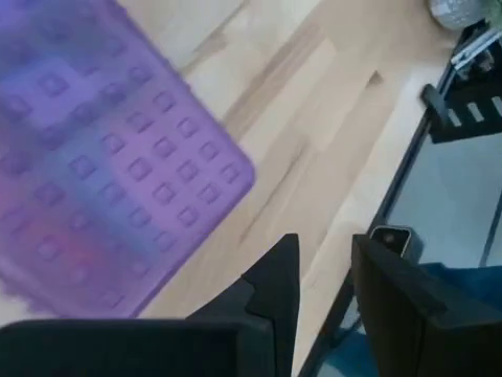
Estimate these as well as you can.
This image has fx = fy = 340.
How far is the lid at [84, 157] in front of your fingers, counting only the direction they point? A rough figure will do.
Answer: 5 cm ahead.
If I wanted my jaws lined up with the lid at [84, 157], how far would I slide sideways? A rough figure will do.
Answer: Around 11 cm to the left.
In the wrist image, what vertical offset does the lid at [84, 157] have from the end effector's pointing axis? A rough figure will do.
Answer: Approximately 2 cm up.
